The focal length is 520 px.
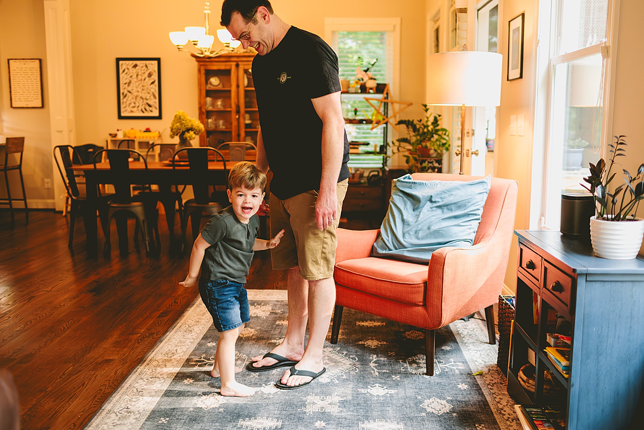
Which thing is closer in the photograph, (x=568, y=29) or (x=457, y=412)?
(x=457, y=412)

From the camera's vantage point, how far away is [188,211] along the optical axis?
4.42 m

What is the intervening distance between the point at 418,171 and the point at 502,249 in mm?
2938

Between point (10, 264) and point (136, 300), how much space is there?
1.54 metres

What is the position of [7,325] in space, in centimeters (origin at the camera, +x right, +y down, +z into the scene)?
(-173, 61, 289)

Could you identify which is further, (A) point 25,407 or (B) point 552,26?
(B) point 552,26

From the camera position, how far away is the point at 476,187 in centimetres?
264

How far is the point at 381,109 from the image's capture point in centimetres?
660

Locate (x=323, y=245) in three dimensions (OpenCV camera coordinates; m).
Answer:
(0.01, 0.13, 2.15)

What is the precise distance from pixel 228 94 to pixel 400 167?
2.36 meters

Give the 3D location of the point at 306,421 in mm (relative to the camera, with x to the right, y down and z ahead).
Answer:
(-56, 747, 1903)

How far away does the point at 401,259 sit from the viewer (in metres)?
2.64

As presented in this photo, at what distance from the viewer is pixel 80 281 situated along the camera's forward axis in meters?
3.74

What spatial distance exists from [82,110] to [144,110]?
0.82 m

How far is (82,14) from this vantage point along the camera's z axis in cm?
676

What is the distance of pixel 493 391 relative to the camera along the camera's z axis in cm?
214

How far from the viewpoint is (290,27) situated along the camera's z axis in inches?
82.0

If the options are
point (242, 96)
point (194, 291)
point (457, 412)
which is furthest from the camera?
point (242, 96)

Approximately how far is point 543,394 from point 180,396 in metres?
1.37

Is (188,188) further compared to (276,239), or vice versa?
(188,188)

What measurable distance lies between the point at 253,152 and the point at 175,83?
1465 millimetres

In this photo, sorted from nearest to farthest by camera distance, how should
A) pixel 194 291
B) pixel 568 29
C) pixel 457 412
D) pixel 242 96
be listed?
pixel 457 412, pixel 568 29, pixel 194 291, pixel 242 96

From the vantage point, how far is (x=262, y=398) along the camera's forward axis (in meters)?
2.07
